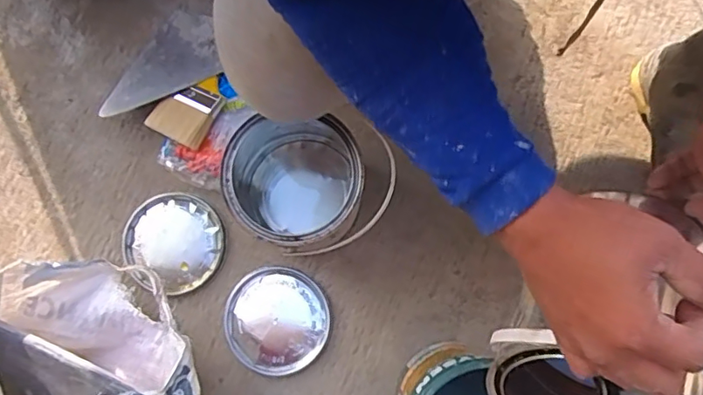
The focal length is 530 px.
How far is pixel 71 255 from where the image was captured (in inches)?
30.86

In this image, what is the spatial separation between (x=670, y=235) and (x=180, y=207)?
0.646 m

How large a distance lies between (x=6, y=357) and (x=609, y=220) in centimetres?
72.5

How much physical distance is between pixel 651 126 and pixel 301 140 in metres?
0.496

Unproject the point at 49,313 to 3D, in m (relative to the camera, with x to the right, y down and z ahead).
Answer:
(-0.424, 0.162, 0.737)

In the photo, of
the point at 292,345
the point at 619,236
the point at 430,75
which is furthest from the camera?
the point at 292,345

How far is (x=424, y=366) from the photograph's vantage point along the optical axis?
2.219 feet

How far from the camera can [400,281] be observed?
785 mm

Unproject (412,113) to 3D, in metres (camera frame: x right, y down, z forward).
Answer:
(0.041, -0.057, 0.364)

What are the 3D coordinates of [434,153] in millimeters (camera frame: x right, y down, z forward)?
(56, -30, 368)

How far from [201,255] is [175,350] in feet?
0.477

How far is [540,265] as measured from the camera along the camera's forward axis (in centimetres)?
34.8

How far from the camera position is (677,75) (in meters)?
0.712

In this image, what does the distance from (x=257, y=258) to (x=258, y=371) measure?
159 millimetres

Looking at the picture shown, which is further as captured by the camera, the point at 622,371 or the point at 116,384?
the point at 116,384

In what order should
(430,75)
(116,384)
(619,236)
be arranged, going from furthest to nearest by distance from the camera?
(116,384) → (430,75) → (619,236)

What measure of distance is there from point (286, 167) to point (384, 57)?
44.9cm

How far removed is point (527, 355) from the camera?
44.7 cm

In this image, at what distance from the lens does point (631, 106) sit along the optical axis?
2.668 feet

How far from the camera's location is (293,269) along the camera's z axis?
30.82 inches

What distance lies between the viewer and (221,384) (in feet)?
2.498

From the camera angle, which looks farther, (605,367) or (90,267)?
(90,267)

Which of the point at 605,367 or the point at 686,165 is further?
the point at 686,165
